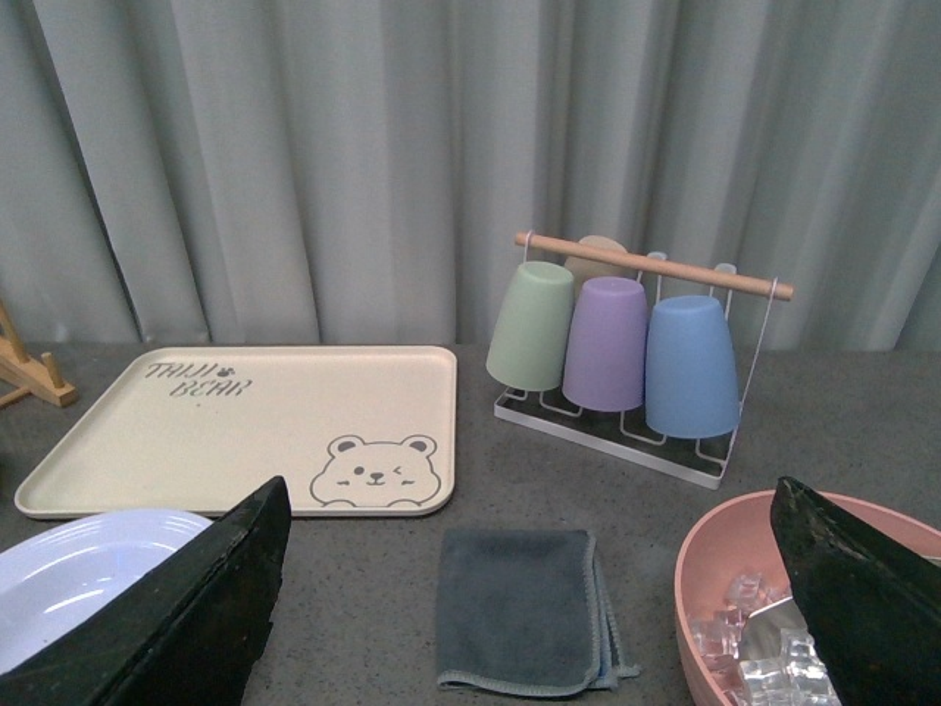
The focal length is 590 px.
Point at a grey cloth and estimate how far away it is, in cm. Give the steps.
Location: (527, 628)
Opposite edges: (437, 613), (612, 613)
Apparent span = 612 - 437 = 175 px
Physical span: about 12.0 cm
Depth = focal length * physical span / apparent span = 590 * 12.0 / 175 = 40.5 cm
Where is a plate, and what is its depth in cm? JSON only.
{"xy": [66, 572], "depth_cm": 41.6}
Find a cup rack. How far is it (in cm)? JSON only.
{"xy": [622, 434], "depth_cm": 57.0}
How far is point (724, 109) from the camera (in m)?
0.616
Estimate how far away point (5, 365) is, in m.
0.648
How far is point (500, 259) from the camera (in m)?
0.706
